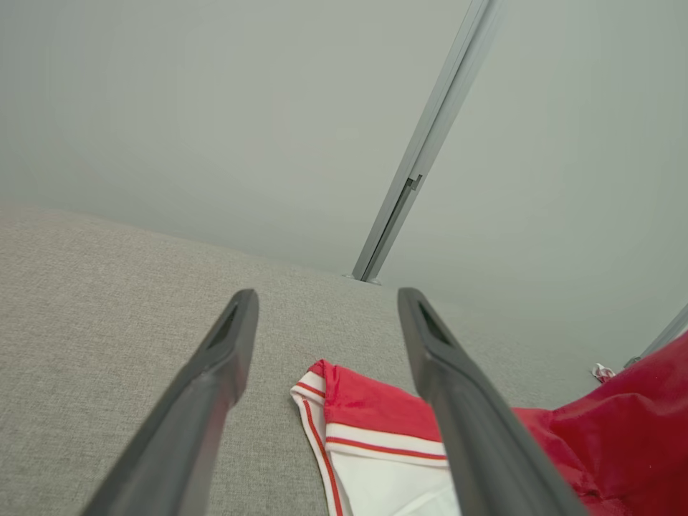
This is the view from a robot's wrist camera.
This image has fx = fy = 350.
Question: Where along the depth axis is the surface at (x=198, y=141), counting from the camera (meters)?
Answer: It's roughly 0.641 meters from the lens.

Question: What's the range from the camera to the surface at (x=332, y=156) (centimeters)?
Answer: Its depth is about 70.0 centimeters.

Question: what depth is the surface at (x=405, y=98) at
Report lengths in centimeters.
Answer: 67.8 centimeters, roughly.

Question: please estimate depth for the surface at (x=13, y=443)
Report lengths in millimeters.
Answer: The camera is 164 millimeters from the surface at (x=13, y=443).

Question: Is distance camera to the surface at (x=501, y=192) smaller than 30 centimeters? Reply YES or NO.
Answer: NO.

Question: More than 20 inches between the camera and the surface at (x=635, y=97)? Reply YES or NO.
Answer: YES.

